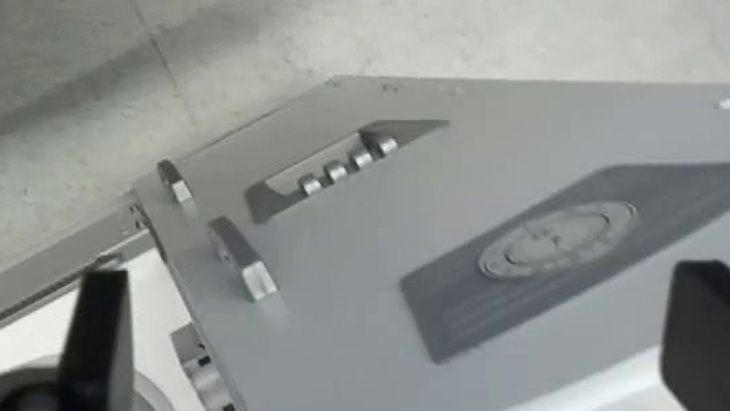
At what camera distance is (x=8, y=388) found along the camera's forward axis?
113mm

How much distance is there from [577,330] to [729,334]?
18.5 centimetres

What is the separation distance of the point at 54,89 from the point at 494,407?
0.88 metres

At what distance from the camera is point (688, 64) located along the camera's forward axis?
4.107 feet

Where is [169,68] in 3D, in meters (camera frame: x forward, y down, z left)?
(1.107, -0.157, 0.224)

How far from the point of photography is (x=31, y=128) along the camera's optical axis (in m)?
1.08

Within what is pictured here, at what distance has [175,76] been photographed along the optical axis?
1109 millimetres

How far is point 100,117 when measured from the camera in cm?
109.4

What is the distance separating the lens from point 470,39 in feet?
3.86

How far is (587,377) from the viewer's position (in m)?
0.31

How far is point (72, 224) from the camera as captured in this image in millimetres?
1098

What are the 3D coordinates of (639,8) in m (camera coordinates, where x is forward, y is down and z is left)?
(1.225, -0.233, -0.319)

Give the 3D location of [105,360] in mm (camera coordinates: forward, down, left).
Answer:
(123, 20, 33)

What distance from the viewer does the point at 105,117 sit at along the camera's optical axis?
1.09 metres
